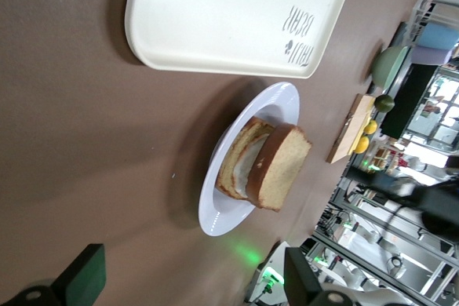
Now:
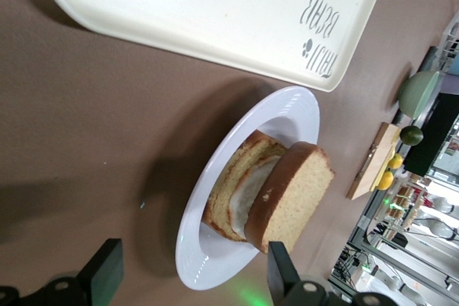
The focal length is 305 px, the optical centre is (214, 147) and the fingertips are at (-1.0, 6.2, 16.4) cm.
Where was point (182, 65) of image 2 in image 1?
[201, 78]
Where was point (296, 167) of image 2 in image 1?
[280, 142]
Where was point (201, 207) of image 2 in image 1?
[215, 175]
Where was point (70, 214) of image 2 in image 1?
[130, 184]
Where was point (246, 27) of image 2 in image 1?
[243, 42]
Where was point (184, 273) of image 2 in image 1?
[204, 224]
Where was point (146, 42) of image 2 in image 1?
[181, 69]
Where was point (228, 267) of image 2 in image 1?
[233, 220]
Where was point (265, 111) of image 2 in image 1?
[258, 104]
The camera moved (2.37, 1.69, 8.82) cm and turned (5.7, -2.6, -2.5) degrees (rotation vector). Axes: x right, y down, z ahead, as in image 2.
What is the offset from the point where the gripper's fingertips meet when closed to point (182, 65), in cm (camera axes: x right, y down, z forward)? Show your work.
In image 1: (201, 78)
Lens distortion: small
Without the rotation = (201, 78) rotated by (-5.7, 2.6, 2.5) degrees = (217, 109)
Disparity in y = 109 - 65 = 44 px
Pixels from centre = 109 - 147 = -38 px
Depth = (focal length × move down - pixels from centre × move ahead) / disparity = (305 × 1.69 - (-38) × 8.82) / 44 = (515.45 - (-335.16)) / 44 = 850.61 / 44 = 19.3 cm
Right of the camera = (x - centre x) × depth / focal length = (182 - 214) × 19.3 / 305 = -2.0 cm
Down from the camera = (y - centre y) × depth / focal length = (65 - 147) × 19.3 / 305 = -5.2 cm
From the fingertips = (right, down, depth) - fingertips = (-2.0, -5.2, 19.3) - (-1.0, 6.2, 16.4) = (-1.0, -11.4, 2.9) cm
Would the fingertips close on that exact spot? no
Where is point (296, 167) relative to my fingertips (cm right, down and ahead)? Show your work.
In image 1: (280, 142)
Lens distortion: small
Without the rotation = (280, 142) rotated by (-5.7, 2.6, 2.5) degrees = (294, 176)
Disparity in y = 176 - 167 = 9 px, too small to triangulate
Depth by eye ≈ 24.4 cm
Right of the camera = (x - centre x) × depth / focal length = (296 - 214) × 24.4 / 305 = 6.6 cm
Down from the camera = (y - centre y) × depth / focal length = (167 - 147) × 24.4 / 305 = 1.6 cm
From the fingertips = (right, down, depth) - fingertips = (6.6, 1.6, 24.4) - (-1.0, 6.2, 16.4) = (7.6, -4.6, 8.0) cm
Would the fingertips close on that exact spot? no
